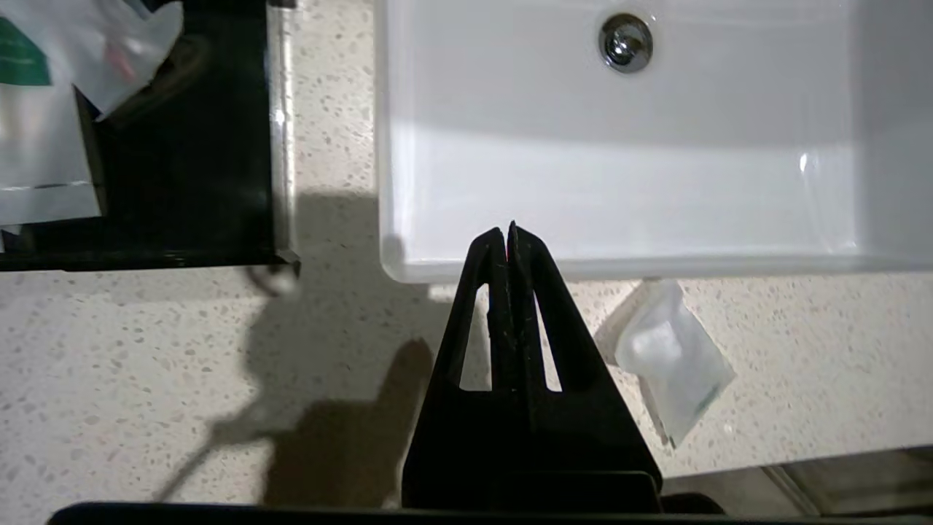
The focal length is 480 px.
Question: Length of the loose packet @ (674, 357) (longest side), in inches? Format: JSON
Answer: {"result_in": 3.3}

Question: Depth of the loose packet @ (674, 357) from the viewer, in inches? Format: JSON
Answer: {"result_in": 12.1}

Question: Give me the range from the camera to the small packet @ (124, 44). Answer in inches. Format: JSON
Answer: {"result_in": 8.9}

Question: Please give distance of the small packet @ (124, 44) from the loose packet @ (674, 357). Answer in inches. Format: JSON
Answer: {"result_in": 13.8}

